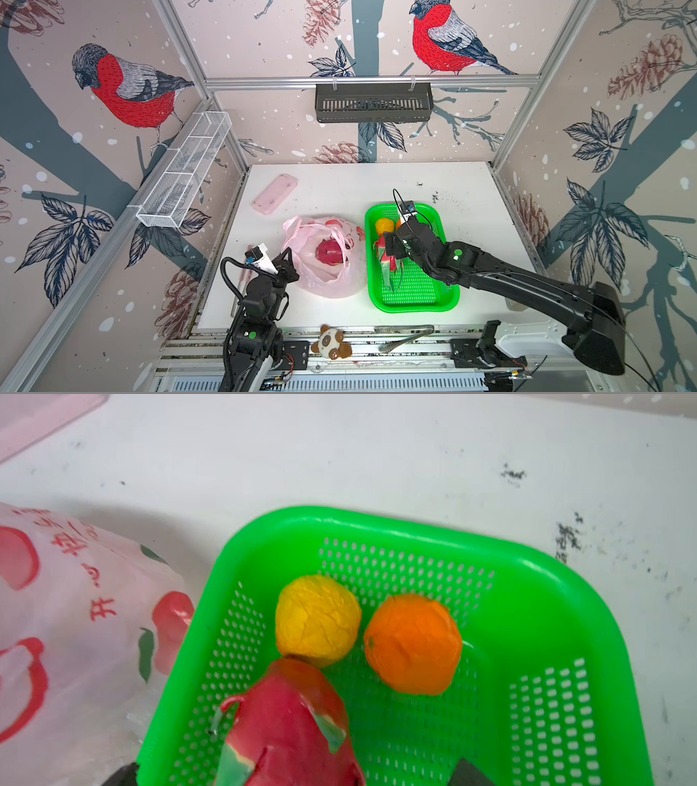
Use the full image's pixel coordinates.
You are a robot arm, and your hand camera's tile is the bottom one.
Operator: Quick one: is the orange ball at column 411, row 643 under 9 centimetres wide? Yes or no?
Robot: Yes
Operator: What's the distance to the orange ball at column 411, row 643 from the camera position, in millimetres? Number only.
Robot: 244
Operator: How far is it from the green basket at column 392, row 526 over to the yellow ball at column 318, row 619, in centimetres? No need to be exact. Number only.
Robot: 8
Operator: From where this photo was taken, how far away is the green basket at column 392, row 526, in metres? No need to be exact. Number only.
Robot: 0.26
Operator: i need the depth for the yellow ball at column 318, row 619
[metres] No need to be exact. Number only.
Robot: 0.26
